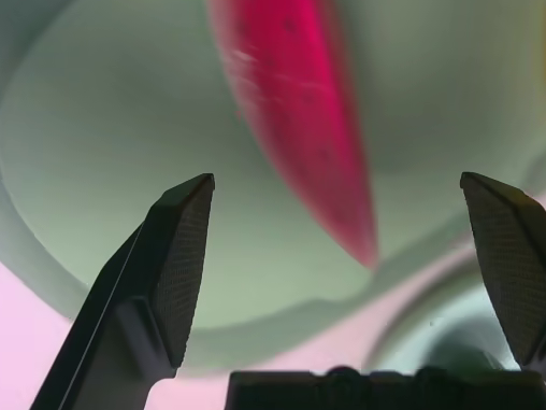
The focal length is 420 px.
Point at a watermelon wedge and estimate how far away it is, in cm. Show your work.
Pixel: (287, 66)
Edges: (236, 98), (347, 73)
Span in pixels = √((347 − 236)² + (98 − 73)²) = 114 px
Actual span ≈ 4.8 cm
Distance from the camera = focal length × actual span / span in pixels = 420 × 4.8 / 114 = 17.7 cm
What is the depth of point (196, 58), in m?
0.162
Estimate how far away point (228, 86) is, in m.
0.169
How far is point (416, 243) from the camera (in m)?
0.220
